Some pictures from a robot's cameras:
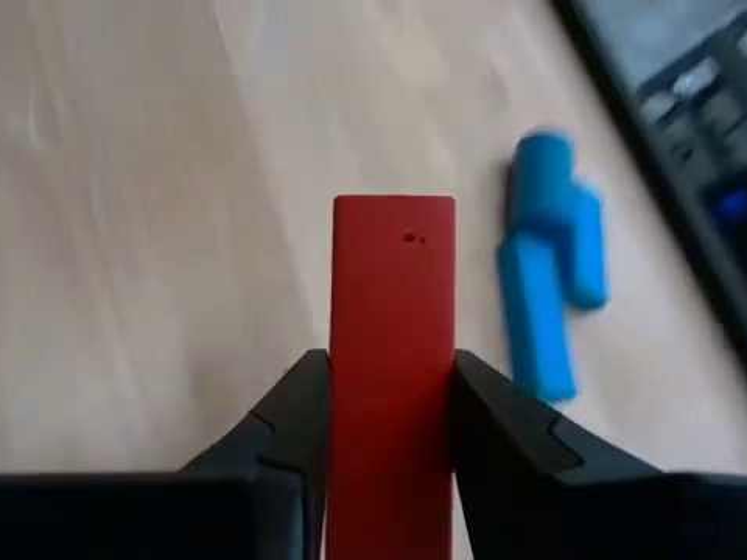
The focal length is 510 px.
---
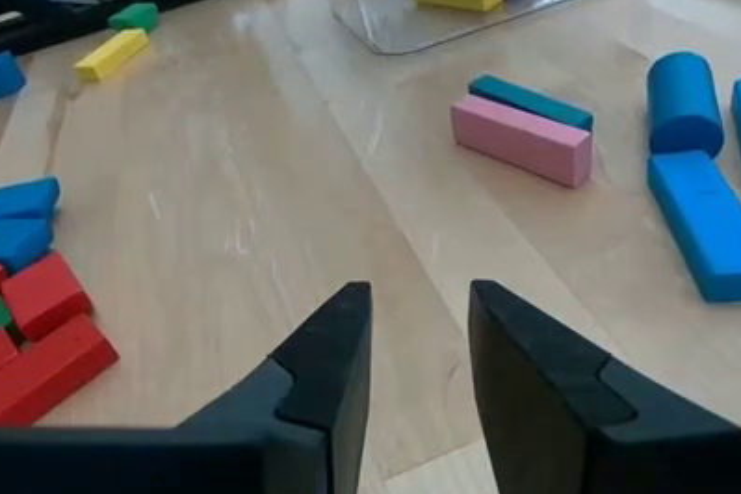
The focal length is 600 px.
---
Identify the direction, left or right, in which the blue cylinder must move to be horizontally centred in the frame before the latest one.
left
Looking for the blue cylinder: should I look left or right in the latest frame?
right
